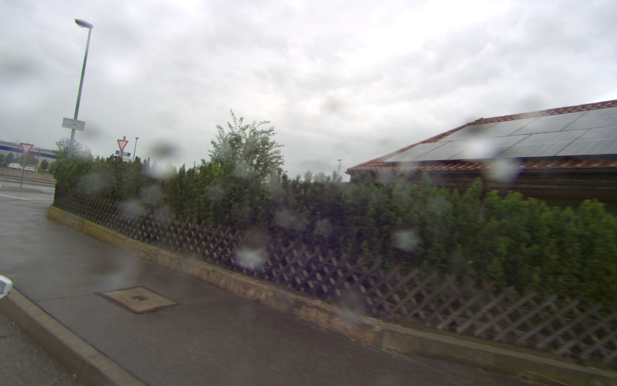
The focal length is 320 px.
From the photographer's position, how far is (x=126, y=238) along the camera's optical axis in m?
6.03

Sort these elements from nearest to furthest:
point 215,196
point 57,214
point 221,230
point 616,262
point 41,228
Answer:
point 616,262, point 221,230, point 215,196, point 41,228, point 57,214

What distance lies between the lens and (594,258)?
3.48 m

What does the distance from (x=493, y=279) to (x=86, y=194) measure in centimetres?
946

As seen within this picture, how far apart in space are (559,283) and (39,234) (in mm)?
8979

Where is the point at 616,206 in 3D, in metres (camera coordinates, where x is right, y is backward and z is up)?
(5.54, -5.73, -0.08)

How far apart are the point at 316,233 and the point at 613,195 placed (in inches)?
191

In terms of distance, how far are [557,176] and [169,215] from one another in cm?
690

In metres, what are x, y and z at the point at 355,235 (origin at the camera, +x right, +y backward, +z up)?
(0.56, -3.90, -0.40)

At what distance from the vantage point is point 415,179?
25.9 ft

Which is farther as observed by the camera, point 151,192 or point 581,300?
point 151,192

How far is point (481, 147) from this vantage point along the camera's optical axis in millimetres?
7735

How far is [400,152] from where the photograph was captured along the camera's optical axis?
404 inches

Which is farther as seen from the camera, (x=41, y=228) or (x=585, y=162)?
(x=41, y=228)

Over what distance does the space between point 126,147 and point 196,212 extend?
55.8ft

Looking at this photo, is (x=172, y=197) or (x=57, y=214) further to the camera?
(x=57, y=214)

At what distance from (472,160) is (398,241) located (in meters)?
4.11

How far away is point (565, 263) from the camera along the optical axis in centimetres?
355

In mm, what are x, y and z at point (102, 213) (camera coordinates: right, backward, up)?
(-4397, -6738, -243)

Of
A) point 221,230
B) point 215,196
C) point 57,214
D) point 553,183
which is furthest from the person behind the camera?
point 57,214

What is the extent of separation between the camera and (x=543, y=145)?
20.7ft

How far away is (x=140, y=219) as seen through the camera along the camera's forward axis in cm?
577

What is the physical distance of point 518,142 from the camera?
706 cm
